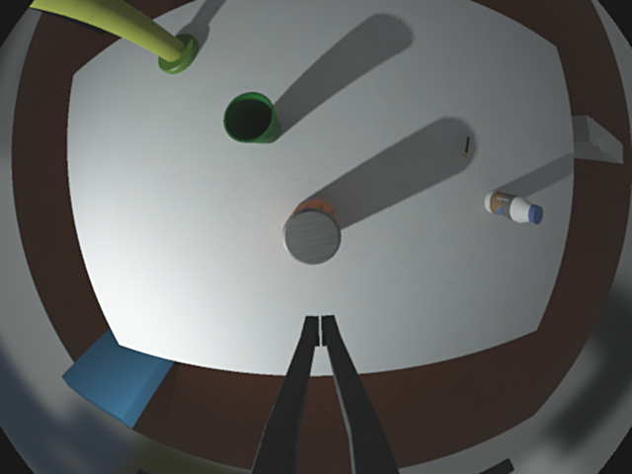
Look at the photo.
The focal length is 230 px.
Pixel (x=424, y=194) is at a depth of 37 centimetres.
The camera sees the bolt at (x=467, y=147) at a depth of 33 centimetres.
Along the camera's viewing axis, the cup at (x=252, y=119) is 31 centimetres out.
The camera sees the can at (x=312, y=232) at a depth of 28 centimetres.
From where the picture was taken, pixel (x=434, y=147) is about 34 centimetres away.
The estimated depth of the bottle at (x=513, y=207) from the camera is 28 centimetres.
The depth of pixel (x=450, y=315) is 44 centimetres.
The distance from the bolt at (x=467, y=147) to the can at (x=312, y=232) is 32 centimetres.
